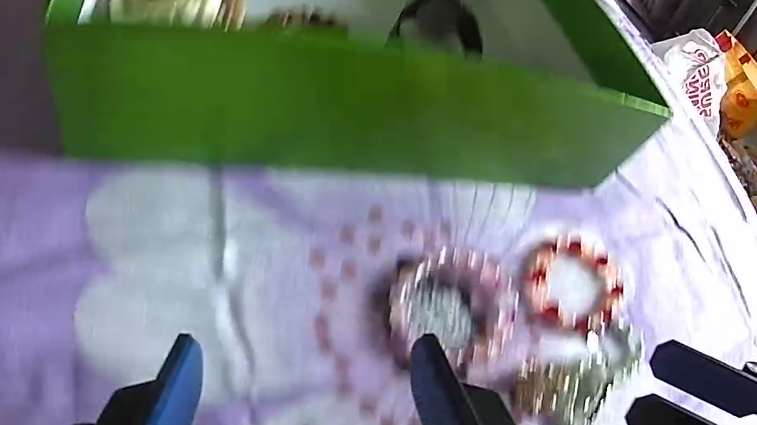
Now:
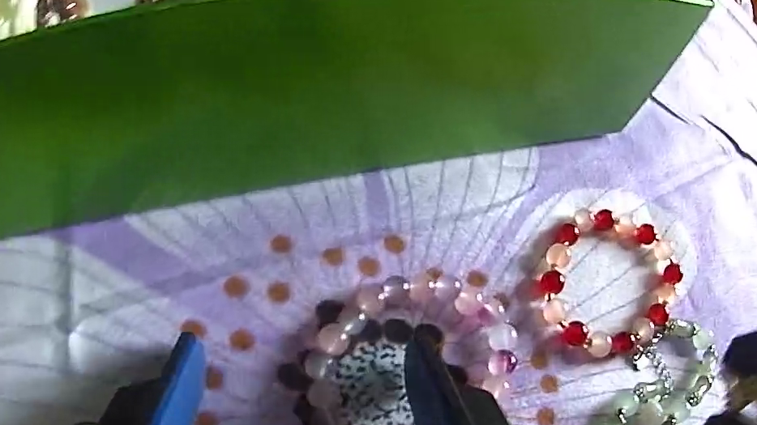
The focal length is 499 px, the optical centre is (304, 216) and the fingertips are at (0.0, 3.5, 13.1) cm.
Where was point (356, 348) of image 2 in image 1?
[420, 292]
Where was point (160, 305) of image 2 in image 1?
[292, 238]
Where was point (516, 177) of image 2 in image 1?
[522, 204]
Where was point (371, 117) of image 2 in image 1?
[434, 144]
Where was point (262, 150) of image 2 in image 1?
[360, 148]
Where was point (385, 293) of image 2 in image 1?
[441, 260]
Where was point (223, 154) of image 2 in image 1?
[335, 143]
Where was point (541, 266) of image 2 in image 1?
[534, 265]
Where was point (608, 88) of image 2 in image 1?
[588, 159]
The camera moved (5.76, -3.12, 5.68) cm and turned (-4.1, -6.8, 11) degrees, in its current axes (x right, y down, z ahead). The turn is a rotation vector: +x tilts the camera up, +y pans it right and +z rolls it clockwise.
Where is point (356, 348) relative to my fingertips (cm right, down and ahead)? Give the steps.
Match in image 1: (420, 292)
Lens distortion: small
With the camera's turn undone = (420, 292) rotated by (4.1, 6.8, -11) degrees = (493, 228)
Parallax in x = 493 - 356 = 137 px
Pixels from centre = 493 - 304 = 189 px
Depth = (focal length * move right - pixels from centre * move ahead) / parallax = (499 * 5.76 - 189 * 5.68) / 137 = (2874.24 - 1073.52) / 137 = 1800.72 / 137 = 13.1 cm
Right of the camera = (x - centre x) * depth / focal length = (356 - 304) * 13.1 / 499 = 1.4 cm
Down from the camera = (y - centre y) * depth / focal length = (348 - 216) * 13.1 / 499 = 3.5 cm
Offset = (right, down, depth) - fingertips = (1.4, 3.5, 13.1) - (0.0, 3.5, 13.1) = (1.4, 0.0, 0.0) cm
Between the fingers? yes
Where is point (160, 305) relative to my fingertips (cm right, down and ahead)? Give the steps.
Match in image 1: (292, 238)
Lens distortion: small
With the camera's turn undone = (292, 238) rotated by (4.1, 6.8, -11) degrees = (352, 199)
Parallax in x = 352 - 160 = 192 px
Pixels from centre = 352 - 304 = 48 px
Depth = (focal length * move right - pixels from centre * move ahead) / parallax = (499 * 5.76 - 48 * 5.68) / 192 = (2874.24 - 272.64) / 192 = 2601.6 / 192 = 13.5 cm
Right of the camera = (x - centre x) * depth / focal length = (160 - 304) * 13.5 / 499 = -3.9 cm
Down from the camera = (y - centre y) * depth / focal length = (305 - 216) * 13.5 / 499 = 2.4 cm
Offset = (right, down, depth) - fingertips = (-3.9, 2.4, 13.5) - (0.0, 3.5, 13.1) = (-3.9, -1.1, 0.4) cm
Between the fingers? maybe
